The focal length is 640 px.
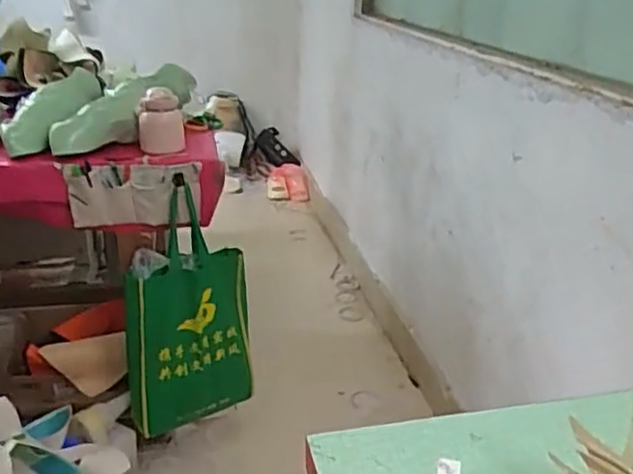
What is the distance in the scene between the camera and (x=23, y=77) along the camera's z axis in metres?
1.719

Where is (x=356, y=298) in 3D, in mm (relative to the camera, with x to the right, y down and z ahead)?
(154, 236, 2457)

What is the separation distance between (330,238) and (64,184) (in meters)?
1.618

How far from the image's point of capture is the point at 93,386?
5.116 ft

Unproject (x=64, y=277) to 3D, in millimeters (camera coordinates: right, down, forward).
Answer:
(-935, 152, 2367)

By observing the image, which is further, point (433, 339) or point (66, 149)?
point (433, 339)

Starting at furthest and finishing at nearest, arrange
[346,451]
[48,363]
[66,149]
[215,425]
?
1. [215,425]
2. [48,363]
3. [66,149]
4. [346,451]

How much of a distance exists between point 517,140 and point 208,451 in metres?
1.051

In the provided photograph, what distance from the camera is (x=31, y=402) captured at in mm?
1585

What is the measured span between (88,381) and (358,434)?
1.145 metres

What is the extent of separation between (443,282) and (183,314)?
0.735 meters

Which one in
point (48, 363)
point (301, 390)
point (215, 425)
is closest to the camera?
point (48, 363)

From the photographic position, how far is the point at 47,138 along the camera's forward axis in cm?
133.5

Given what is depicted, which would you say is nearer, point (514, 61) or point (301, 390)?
point (514, 61)

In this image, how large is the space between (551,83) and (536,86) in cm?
6.7

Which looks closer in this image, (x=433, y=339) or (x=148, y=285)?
(x=148, y=285)

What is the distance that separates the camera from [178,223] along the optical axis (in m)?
1.428

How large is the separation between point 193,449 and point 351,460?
113.6 cm

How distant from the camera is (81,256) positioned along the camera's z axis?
2300 mm

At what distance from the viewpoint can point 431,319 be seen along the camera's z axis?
1868 millimetres

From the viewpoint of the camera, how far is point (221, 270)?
1.466 metres

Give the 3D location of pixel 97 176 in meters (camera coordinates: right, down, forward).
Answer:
(-0.460, -0.127, 1.346)

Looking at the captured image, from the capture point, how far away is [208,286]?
1455 mm
